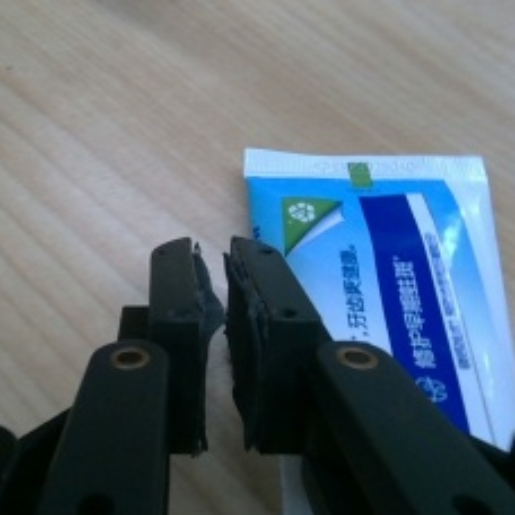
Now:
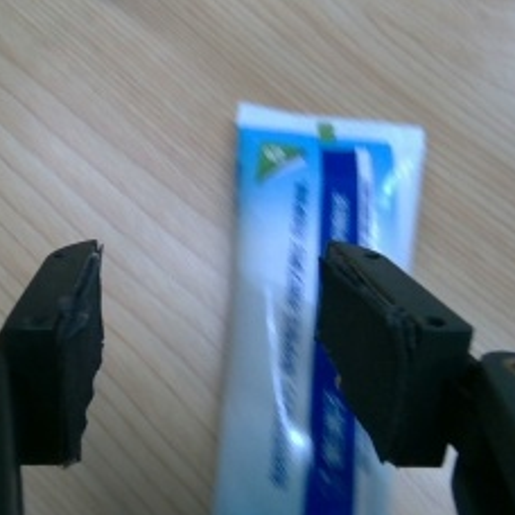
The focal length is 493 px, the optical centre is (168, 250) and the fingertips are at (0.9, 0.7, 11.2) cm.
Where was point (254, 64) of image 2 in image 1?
[319, 92]
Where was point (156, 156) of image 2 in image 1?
[202, 210]
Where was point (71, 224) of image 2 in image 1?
[96, 299]
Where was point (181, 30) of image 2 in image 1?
[228, 55]
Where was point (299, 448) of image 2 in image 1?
out of view
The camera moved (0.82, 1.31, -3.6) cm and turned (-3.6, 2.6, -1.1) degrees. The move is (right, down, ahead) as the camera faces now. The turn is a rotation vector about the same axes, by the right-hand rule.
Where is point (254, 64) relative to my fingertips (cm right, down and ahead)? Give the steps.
Match in image 1: (319, 92)
Lens distortion: small
With the camera's turn undone = (319, 92) rotated by (3.6, -2.6, 1.1) degrees = (301, 62)
Parallax in x = 301 - 254 = 47 px
Pixels from centre = 301 - 168 = 133 px
Depth = (focal length * move right - pixels from centre * move ahead) / parallax = (493 * 0.82 - 133 * (-3.6)) / 47 = (404.26 - (-478.8)) / 47 = 883.06 / 47 = 18.8 cm
Right of the camera = (x - centre x) * depth / focal length = (254 - 168) * 18.8 / 493 = 3.3 cm
Down from the camera = (y - centre y) * depth / focal length = (64 - 250) * 18.8 / 493 = -7.1 cm
From the fingertips = (right, down, depth) - fingertips = (3.3, -7.1, 18.8) - (0.9, 0.7, 11.2) = (2.4, -7.8, 7.6) cm
If I closed now, would that point be between the fingertips? no
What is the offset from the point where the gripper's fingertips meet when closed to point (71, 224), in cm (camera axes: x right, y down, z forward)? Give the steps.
Match in image 1: (96, 299)
Lens distortion: small
With the camera's turn undone = (96, 299) rotated by (3.6, -2.6, 1.1) degrees = (73, 267)
Parallax in y = 267 - 224 = 43 px
Pixels from centre = 267 - 250 = 17 px
Depth = (focal length * move down - pixels from centre * move ahead) / parallax = (493 * 1.31 - 17 * (-3.6)) / 43 = (645.83 - (-61.2)) / 43 = 707.03 / 43 = 16.4 cm
Right of the camera = (x - centre x) * depth / focal length = (71 - 168) * 16.4 / 493 = -3.2 cm
Down from the camera = (y - centre y) * depth / focal length = (224 - 250) * 16.4 / 493 = -0.9 cm
From the fingertips = (right, down, depth) - fingertips = (-3.2, -0.9, 16.4) - (0.9, 0.7, 11.2) = (-4.1, -1.6, 5.2) cm
If I closed now, would that point be between the fingertips? no
